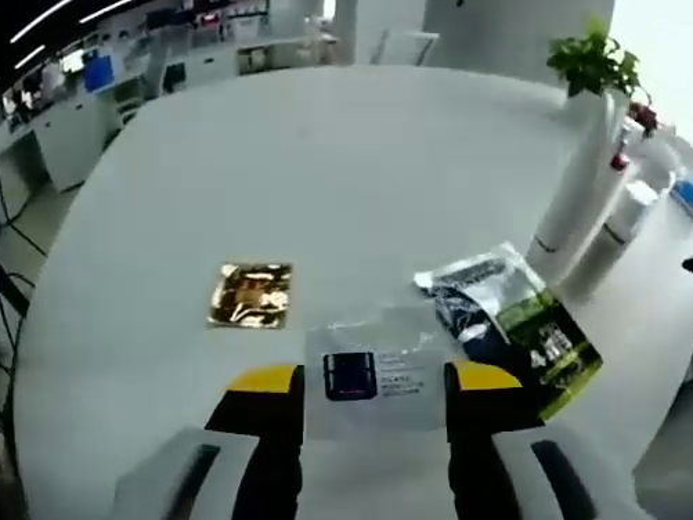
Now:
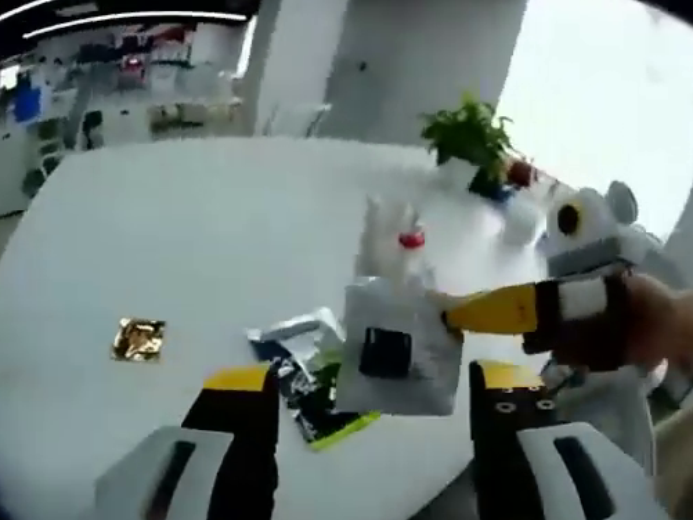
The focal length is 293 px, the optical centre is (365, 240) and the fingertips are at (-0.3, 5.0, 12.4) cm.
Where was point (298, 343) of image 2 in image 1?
[482, 289]
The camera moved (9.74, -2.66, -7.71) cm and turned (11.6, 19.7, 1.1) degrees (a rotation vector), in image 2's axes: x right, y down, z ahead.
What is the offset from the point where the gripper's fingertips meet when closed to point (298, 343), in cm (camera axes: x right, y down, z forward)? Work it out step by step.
Match in image 1: (482, 289)
Lens distortion: too large to triangulate
Depth by eye ≈ 32.5 cm
Right of the camera ≈ -7.9 cm
Down from the camera ≈ 12.2 cm
Offset = (right, down, depth) - fingertips = (-7.9, 12.2, 32.5) - (-0.3, 5.0, 12.4) = (-7.6, 7.2, 20.1) cm
If I closed now, would that point be between the fingertips? no
